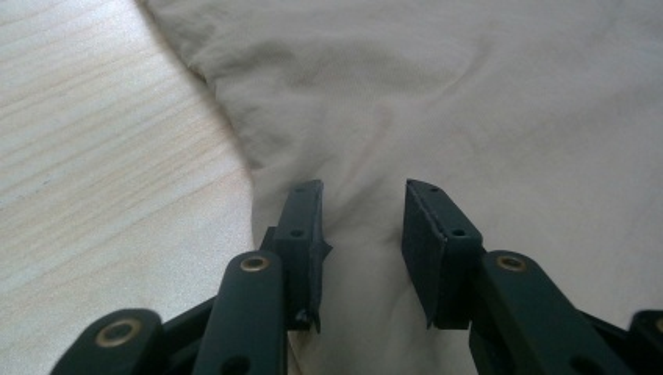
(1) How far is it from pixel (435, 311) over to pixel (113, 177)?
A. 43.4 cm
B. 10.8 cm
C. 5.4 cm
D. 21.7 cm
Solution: B
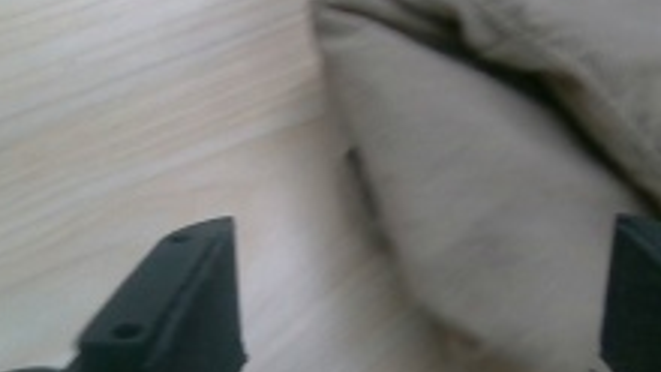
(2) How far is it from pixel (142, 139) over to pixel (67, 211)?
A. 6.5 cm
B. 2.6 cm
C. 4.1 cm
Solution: B
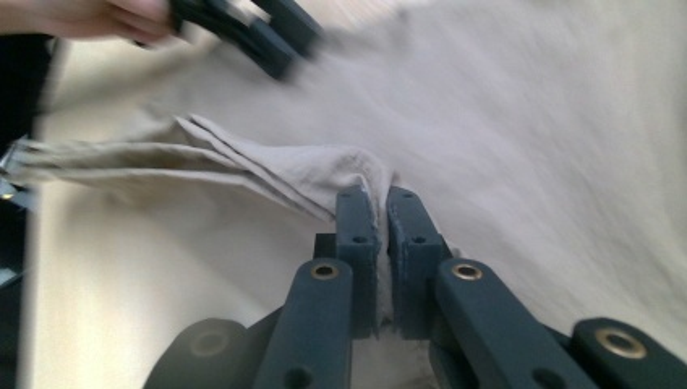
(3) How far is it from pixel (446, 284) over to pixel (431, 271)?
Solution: 1.2 cm.
